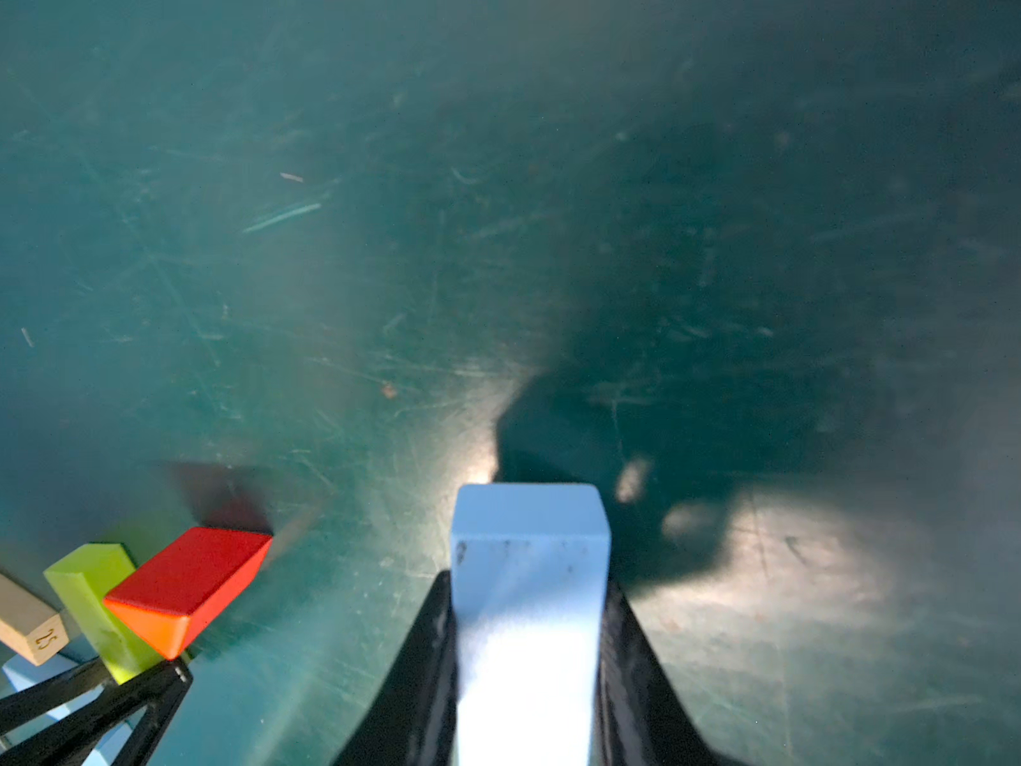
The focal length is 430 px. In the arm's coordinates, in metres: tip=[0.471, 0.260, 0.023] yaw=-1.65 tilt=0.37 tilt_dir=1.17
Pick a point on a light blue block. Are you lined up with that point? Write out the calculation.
Light blue block: at (531, 533)
Going straight down, the gripper lands at: (526, 622)
Gap right in the picture ≈ 0.003 m
Gap up in the picture ≈ 0.029 m
Picture right, in the arm's axes = (cos(yaw), sin(yaw)) = (cos(-1.65), sin(-1.65)) = (-0.079, -0.997)
Picture up, in the arm's axes = (-sin(yaw), cos(yaw)) = (0.997, -0.079)
Move = gap right · picture right + gap up · picture up = 0.003 · (-0.079, -0.997) + 0.029 · (0.997, -0.079) = (0.029, -0.005) m
New position = tip + move = (0.471, 0.260) + (0.029, -0.005) = (0.500, 0.255) m
Length of the move = √(0.029² + (-0.005)²) = 0.029 m
Lined up (within 0.02 m)? 0.029 ≥ 0.02, so no
